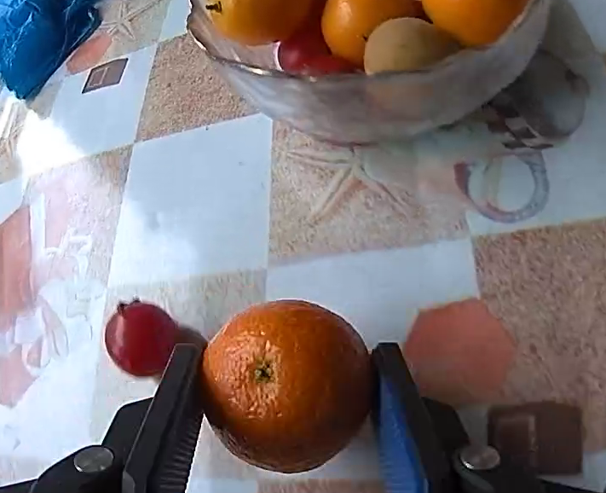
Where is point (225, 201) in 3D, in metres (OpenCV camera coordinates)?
(-0.027, -0.016, 0.182)

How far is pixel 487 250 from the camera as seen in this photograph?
5.67 inches

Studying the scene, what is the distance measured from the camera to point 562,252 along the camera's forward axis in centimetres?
13.6

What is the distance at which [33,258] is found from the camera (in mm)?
202

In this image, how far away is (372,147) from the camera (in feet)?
0.566

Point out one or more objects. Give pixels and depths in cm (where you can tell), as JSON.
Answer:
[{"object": "large orange", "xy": [285, 385], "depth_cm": 9.6}, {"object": "glass bowl", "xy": [465, 89]}]

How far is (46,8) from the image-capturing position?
0.264 meters

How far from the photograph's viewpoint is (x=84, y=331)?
0.176m

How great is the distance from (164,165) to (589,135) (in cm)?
15.6

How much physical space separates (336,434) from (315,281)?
2.49 inches

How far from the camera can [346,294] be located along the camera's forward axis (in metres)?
0.152

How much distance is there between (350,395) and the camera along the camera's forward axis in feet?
0.329

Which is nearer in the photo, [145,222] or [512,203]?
[512,203]

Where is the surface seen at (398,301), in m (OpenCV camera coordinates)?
(0.027, 0.016, 0.146)

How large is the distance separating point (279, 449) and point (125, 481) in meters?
0.036

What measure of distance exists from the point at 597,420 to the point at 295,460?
0.255 ft

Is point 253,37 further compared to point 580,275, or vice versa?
point 253,37
